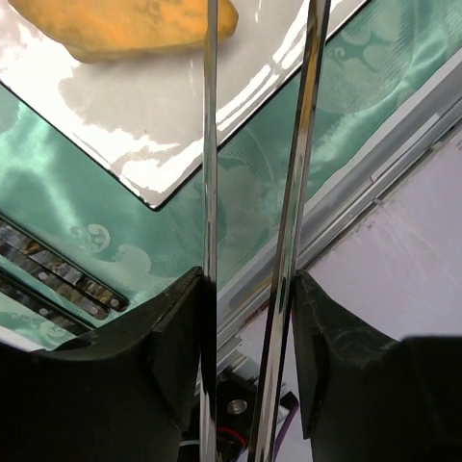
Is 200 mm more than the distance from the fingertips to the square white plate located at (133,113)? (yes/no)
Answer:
Yes
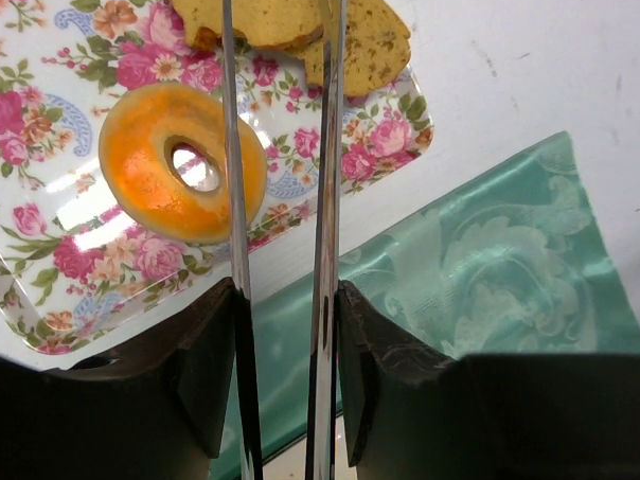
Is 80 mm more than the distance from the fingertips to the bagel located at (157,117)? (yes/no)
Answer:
No
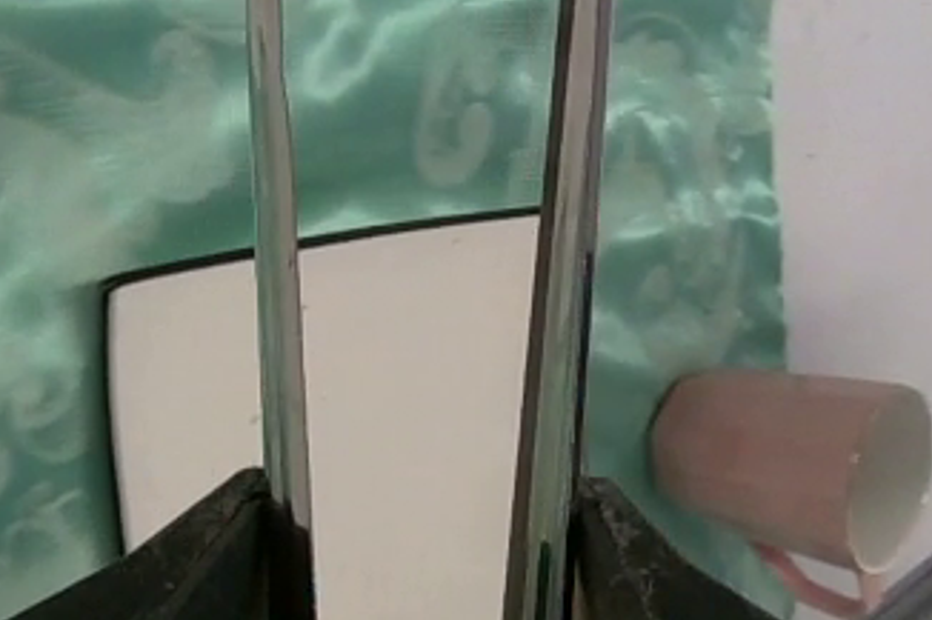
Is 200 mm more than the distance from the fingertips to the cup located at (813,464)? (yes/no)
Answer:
No
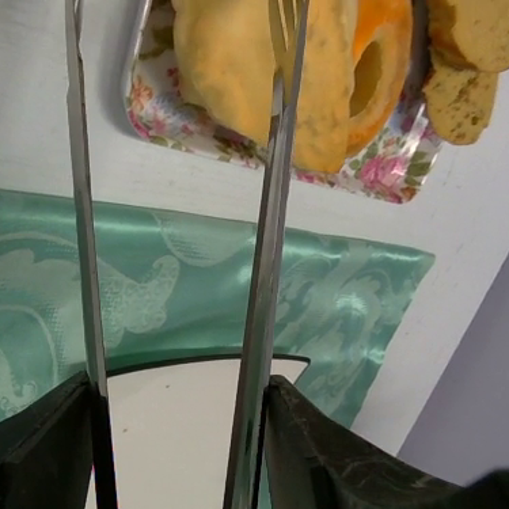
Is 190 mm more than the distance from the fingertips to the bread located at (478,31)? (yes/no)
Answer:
No
